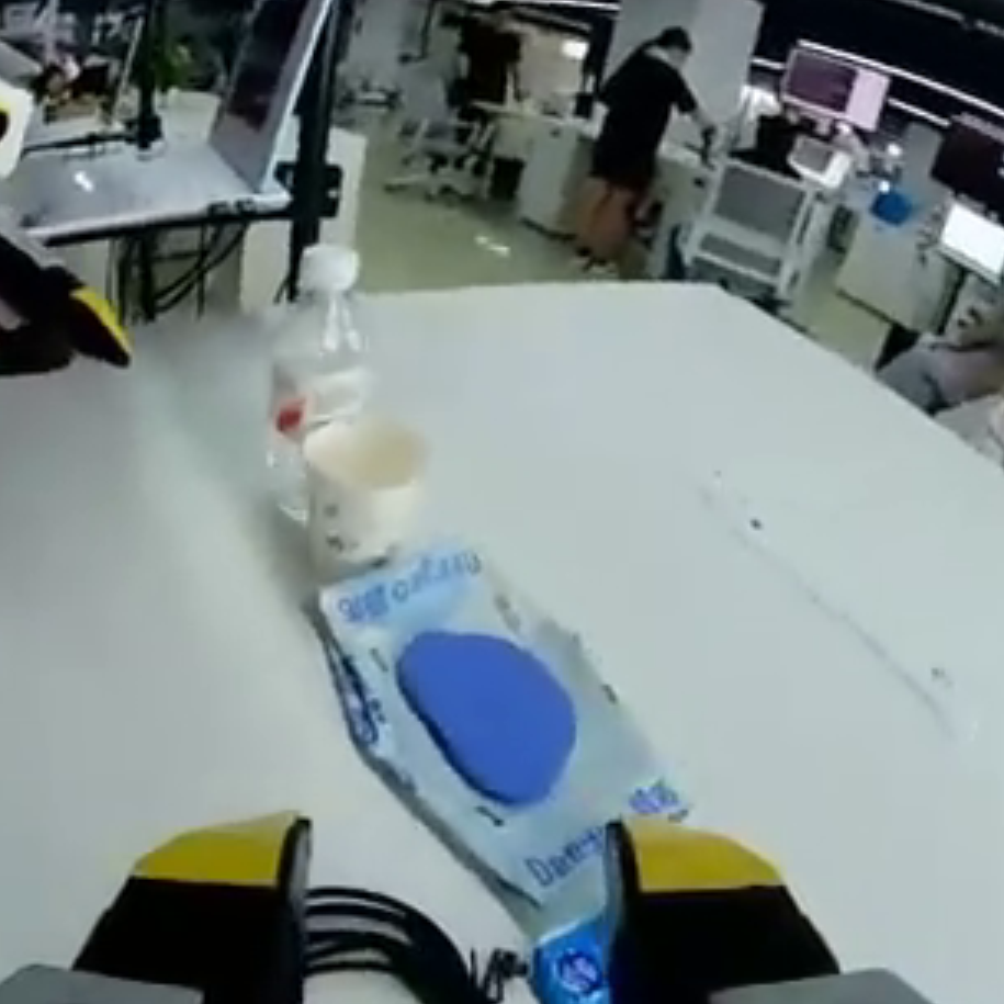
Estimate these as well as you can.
Quick one: is the paper cup under 4 centimetres wide? Format: JSON
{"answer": false}
longest dimension the paper cup
Answer in cm. Format: JSON
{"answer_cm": 8.8}
